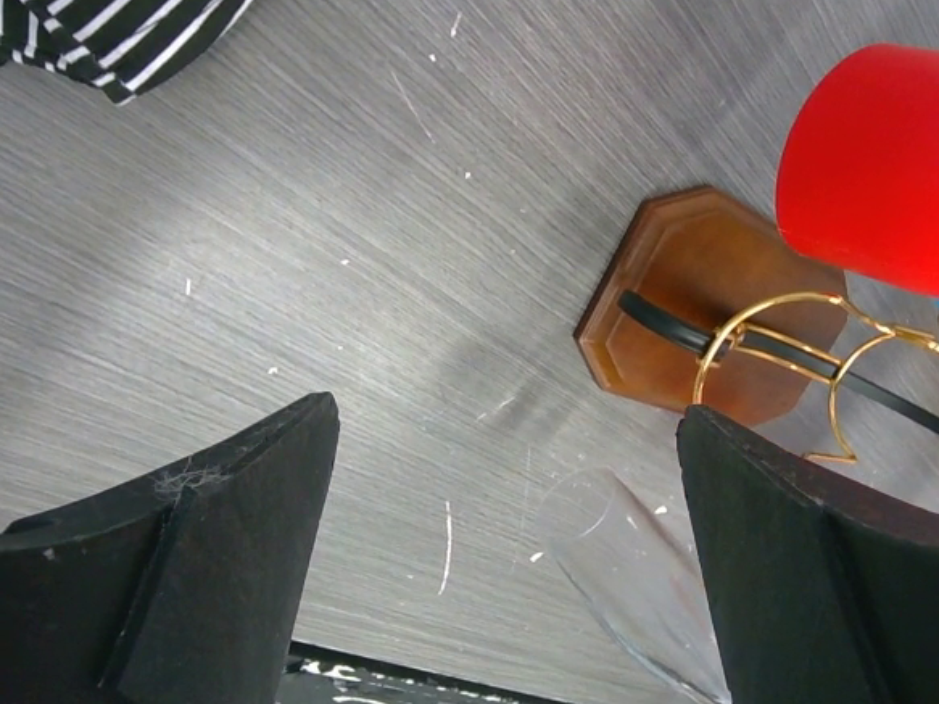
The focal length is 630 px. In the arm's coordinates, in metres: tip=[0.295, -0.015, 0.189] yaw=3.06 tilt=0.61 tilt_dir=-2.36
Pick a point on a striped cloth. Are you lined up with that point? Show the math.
Striped cloth: pixel (113, 18)
Spot straight below the gripper: (350, 226)
Gap right in the picture ≈ -0.076 m
Gap up in the picture ≈ 0.086 m
Picture right, in the arm's axes = (cos(yaw), sin(yaw)) = (cos(3.06), sin(3.06)) = (-0.997, 0.082)
Picture up, in the arm's axes = (-sin(yaw), cos(yaw)) = (-0.082, -0.997)
Move = gap right × picture right + gap up × picture up = -0.076 × (-0.997, 0.082) + 0.086 × (-0.082, -0.997) = (0.069, -0.092) m
Target = tip + move = (0.295, -0.015) + (0.069, -0.092) = (0.364, -0.107) m
Length of the move = √(0.069² + (-0.092)²) = 0.115 m
Lined up (within 0.02 m)? 0.115 ≥ 0.02, so no
